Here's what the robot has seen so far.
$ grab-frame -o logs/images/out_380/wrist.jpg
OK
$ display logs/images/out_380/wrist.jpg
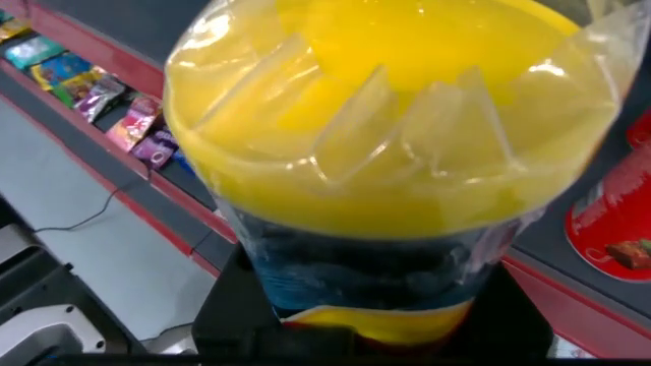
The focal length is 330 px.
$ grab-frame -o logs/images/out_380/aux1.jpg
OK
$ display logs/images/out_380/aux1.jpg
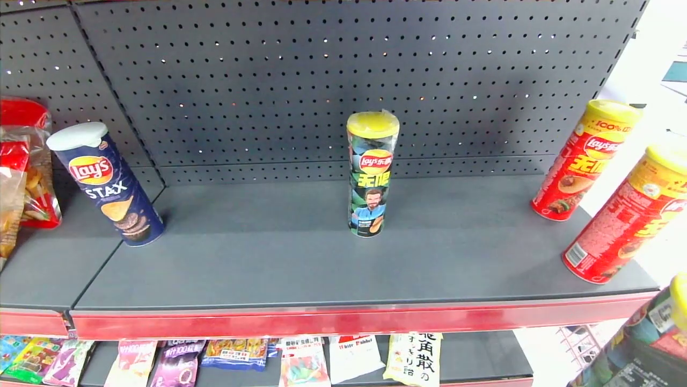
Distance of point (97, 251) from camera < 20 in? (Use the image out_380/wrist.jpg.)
no
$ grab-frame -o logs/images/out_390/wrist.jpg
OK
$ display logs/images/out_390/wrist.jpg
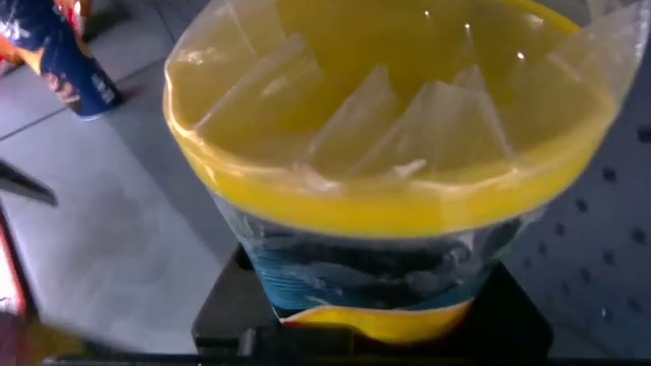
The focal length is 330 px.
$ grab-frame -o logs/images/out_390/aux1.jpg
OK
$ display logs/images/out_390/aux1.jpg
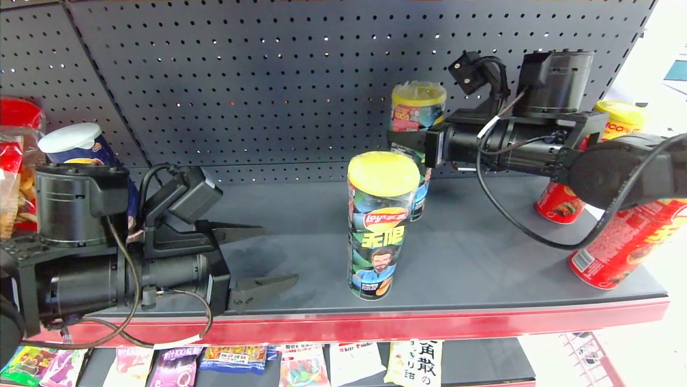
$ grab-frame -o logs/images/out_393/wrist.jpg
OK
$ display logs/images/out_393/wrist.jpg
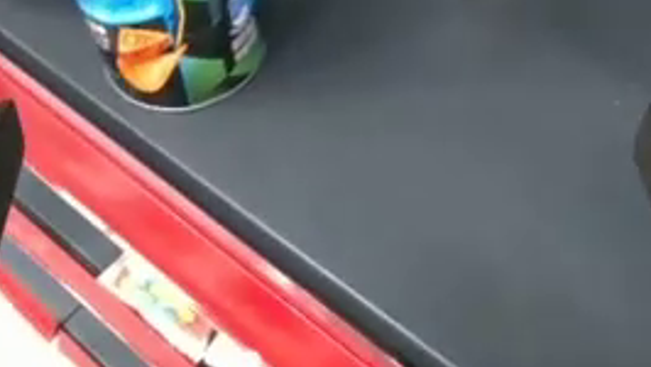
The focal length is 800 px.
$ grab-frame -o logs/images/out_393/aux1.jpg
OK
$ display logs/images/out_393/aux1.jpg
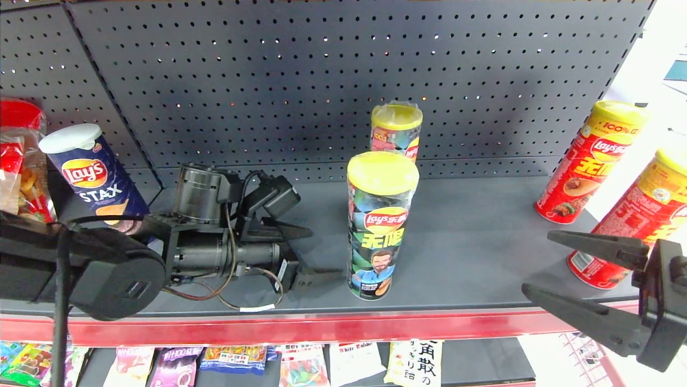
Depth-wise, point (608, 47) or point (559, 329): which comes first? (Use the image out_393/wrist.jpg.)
point (559, 329)
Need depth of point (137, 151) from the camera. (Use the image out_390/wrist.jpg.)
15.5 in
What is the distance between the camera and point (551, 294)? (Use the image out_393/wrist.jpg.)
10.1 in
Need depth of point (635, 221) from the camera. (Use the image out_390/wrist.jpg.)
6.1 in
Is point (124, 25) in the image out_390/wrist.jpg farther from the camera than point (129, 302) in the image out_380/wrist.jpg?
no
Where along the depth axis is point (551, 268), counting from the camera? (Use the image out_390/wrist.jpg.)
8.2 in
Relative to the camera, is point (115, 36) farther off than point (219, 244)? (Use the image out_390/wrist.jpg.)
yes
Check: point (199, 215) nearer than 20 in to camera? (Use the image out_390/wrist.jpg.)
yes
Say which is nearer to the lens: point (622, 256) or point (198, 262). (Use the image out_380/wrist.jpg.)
point (622, 256)
